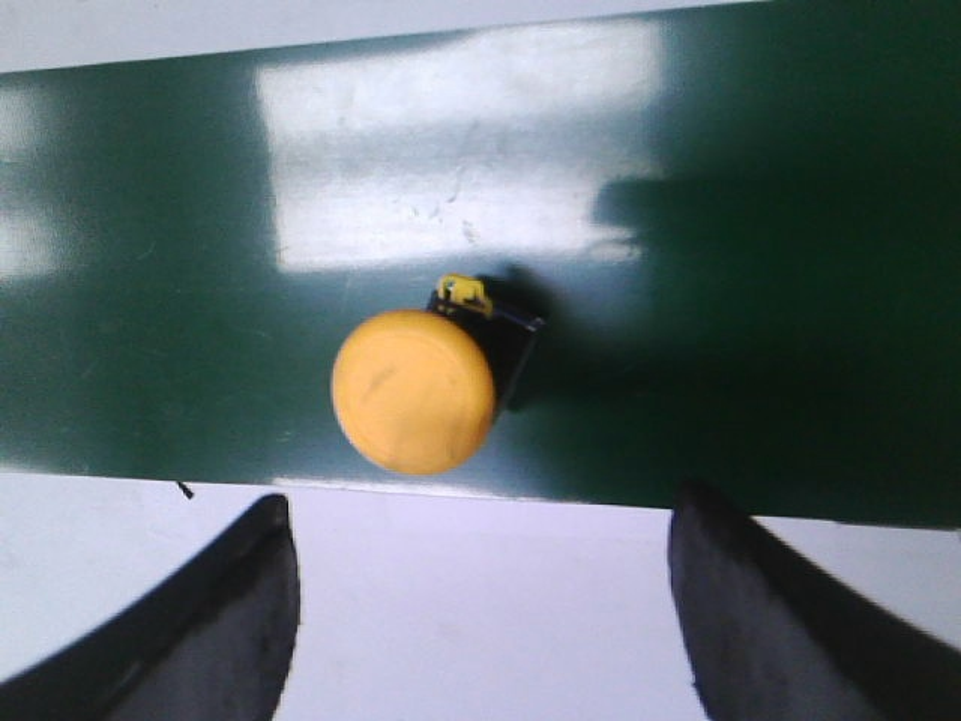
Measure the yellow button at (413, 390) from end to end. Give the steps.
Actual size ≈ 3.4 cm
Opposite edges: (413, 310), (413, 473)
Apparent size = 473 − 310 = 163 px
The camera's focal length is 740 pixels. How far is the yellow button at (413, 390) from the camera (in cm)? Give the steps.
Distance = focal length × actual size ÷ apparent size = 740 × 3.4 ÷ 163 = 15.4 cm
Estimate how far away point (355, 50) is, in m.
0.226
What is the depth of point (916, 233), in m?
0.199
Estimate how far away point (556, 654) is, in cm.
32.1
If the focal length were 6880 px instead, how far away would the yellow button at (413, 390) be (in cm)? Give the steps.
Distance = focal length × actual size ÷ apparent size = 6880 × 3.4 ÷ 163 = 143.5 cm
